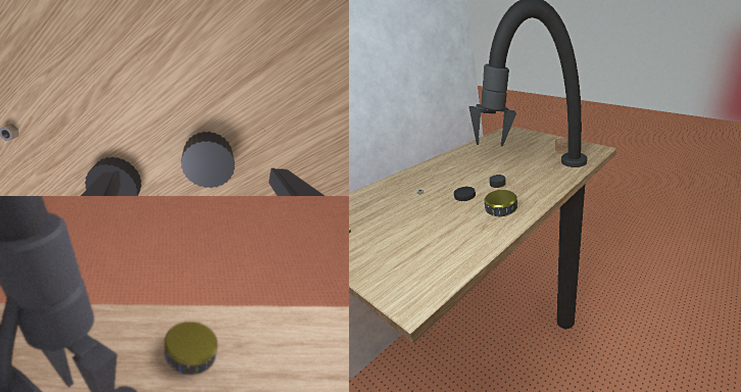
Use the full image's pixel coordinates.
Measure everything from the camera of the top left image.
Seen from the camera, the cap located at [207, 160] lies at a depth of 183 mm.
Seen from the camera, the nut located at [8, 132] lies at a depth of 225 mm.
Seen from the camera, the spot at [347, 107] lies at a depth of 171 mm.
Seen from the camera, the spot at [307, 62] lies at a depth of 167 mm.
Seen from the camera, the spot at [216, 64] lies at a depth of 179 mm.
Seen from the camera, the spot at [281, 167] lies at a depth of 195 mm.
